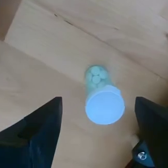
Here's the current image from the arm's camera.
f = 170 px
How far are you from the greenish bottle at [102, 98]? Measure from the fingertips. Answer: That's about 0.003 meters.
